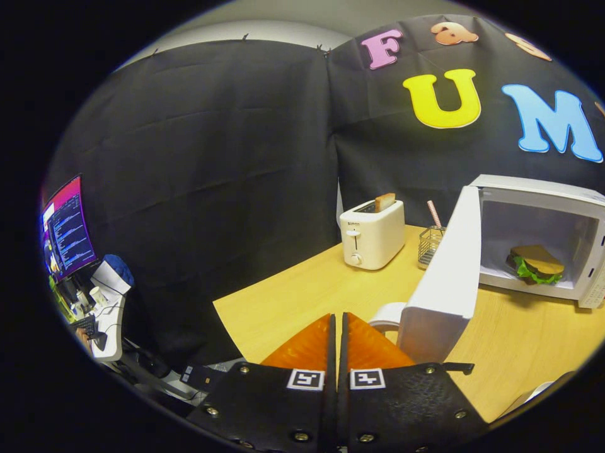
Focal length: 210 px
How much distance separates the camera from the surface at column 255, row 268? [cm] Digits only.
85
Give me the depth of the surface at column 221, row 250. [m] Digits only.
0.77
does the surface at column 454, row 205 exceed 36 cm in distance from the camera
Yes.
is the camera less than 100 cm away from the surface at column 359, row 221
Yes.
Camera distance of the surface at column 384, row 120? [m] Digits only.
0.71
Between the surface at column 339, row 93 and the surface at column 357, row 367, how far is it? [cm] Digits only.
116
